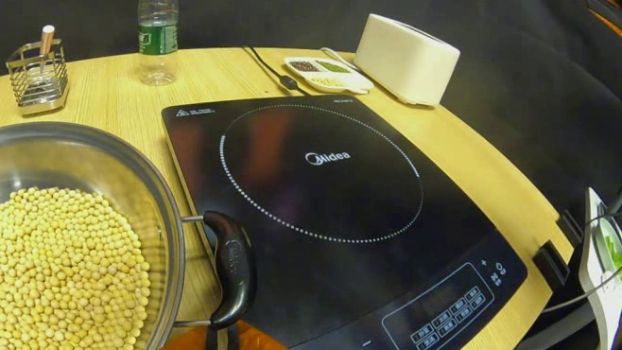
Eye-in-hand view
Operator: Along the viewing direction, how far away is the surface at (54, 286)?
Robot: 5.4 inches.
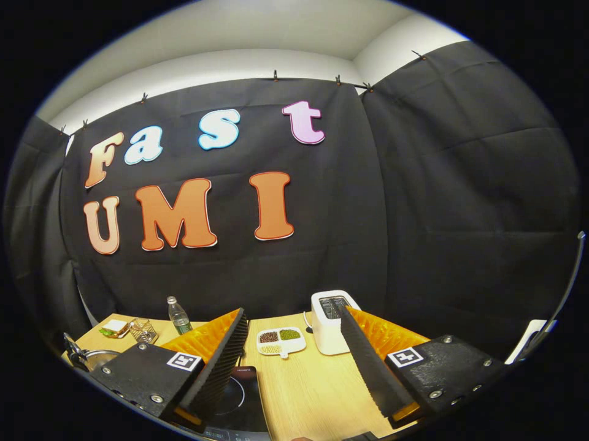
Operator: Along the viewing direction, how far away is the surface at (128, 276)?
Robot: 23.8 inches.
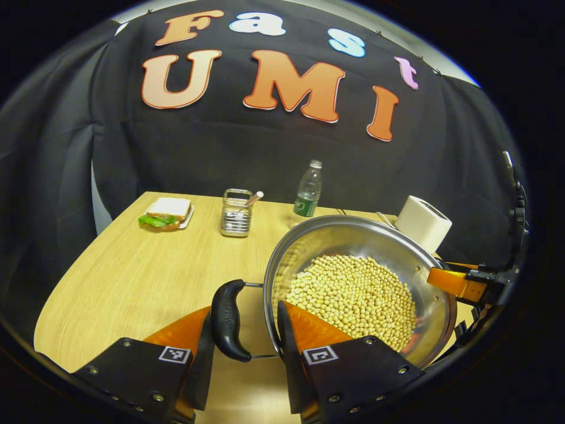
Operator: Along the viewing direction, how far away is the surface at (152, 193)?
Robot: 22.6 inches.
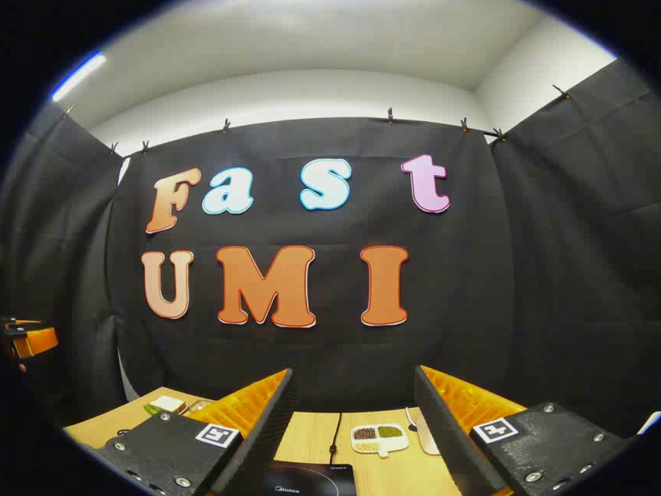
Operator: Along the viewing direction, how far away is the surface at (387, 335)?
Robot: 29.7 inches.
